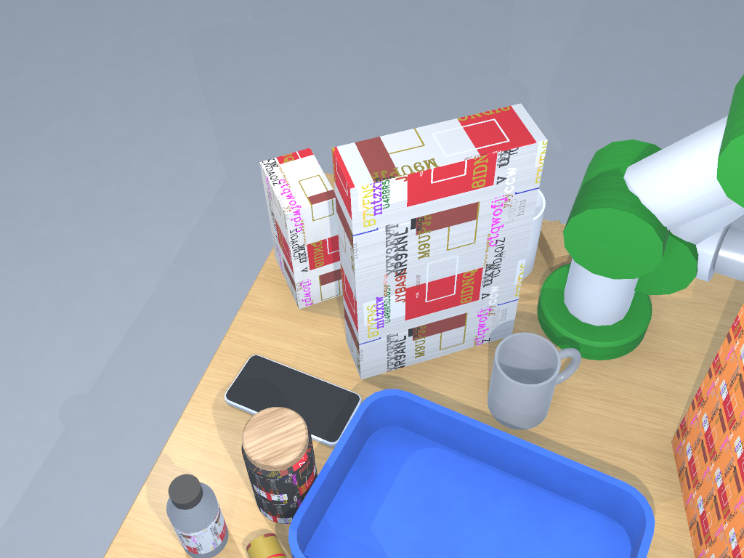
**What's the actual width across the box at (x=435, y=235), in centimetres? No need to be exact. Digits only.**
20

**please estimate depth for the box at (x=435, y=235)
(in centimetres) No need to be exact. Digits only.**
83

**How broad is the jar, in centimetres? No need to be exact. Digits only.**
6

